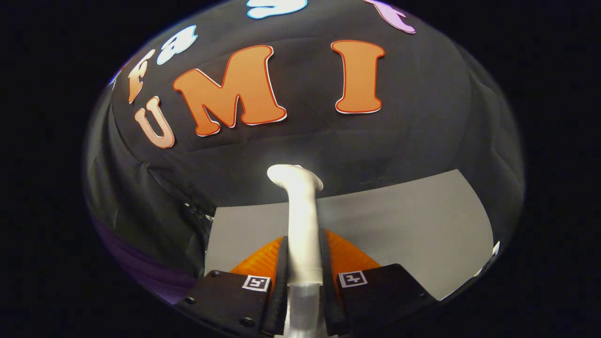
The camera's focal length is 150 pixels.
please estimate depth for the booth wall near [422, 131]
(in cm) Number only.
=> 49.7
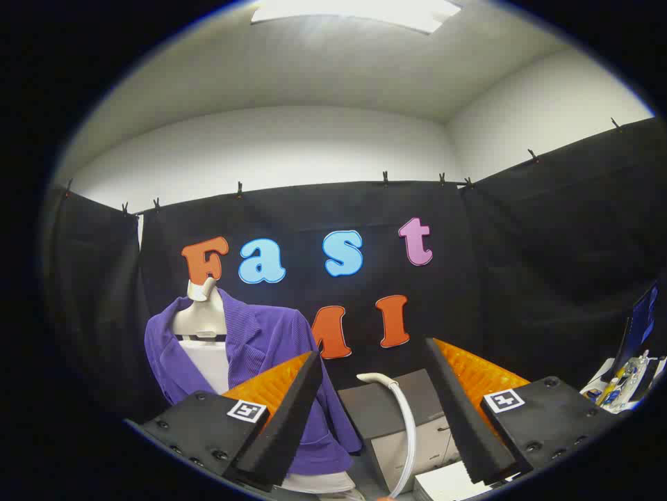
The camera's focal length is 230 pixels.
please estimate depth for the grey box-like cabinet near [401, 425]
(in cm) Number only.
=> 41.3
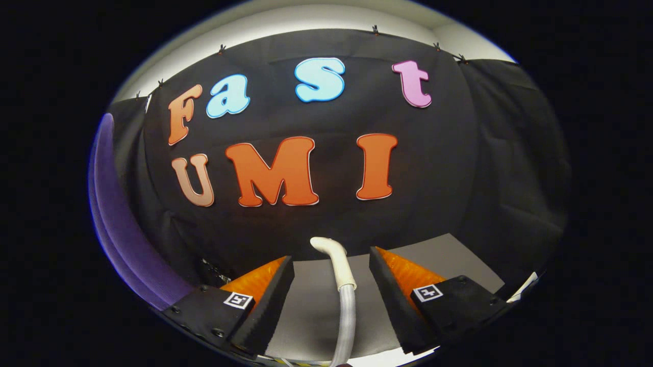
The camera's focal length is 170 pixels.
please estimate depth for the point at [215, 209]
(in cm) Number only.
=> 71.1
